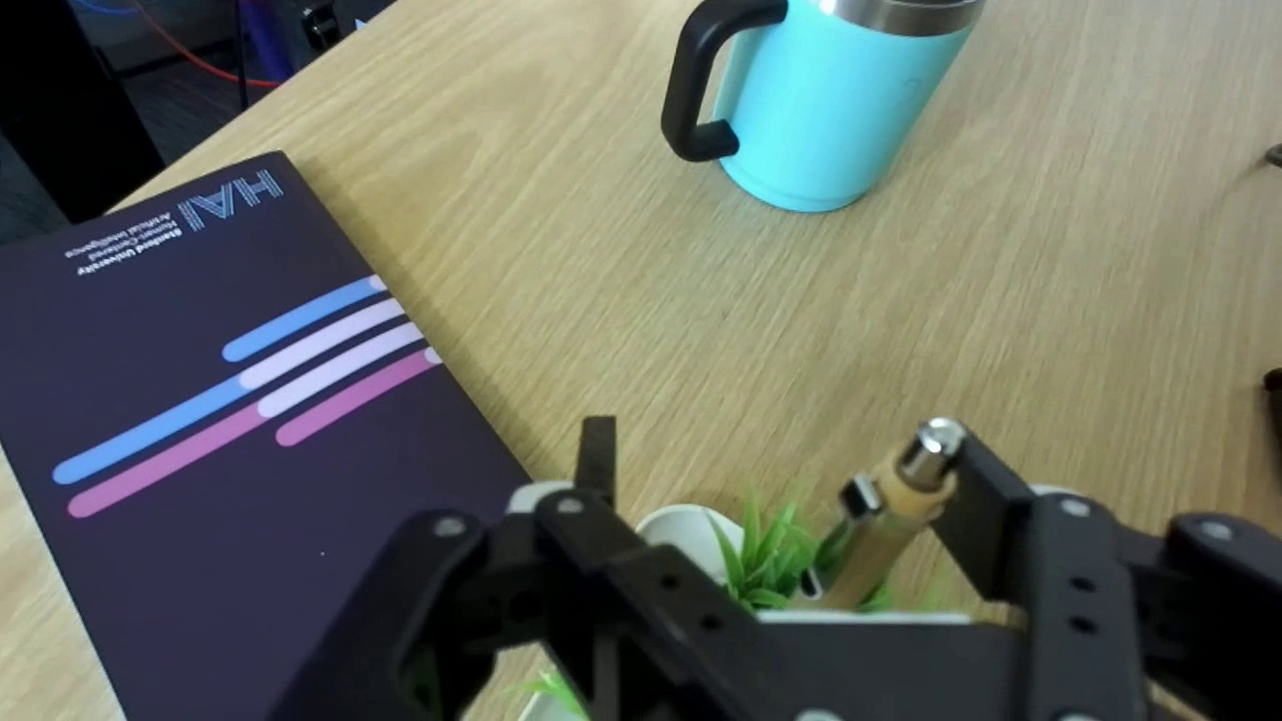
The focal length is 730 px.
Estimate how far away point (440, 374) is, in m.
0.273
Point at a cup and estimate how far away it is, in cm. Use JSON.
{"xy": [838, 63], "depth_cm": 28.2}
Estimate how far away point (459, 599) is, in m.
0.102
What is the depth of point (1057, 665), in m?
0.077
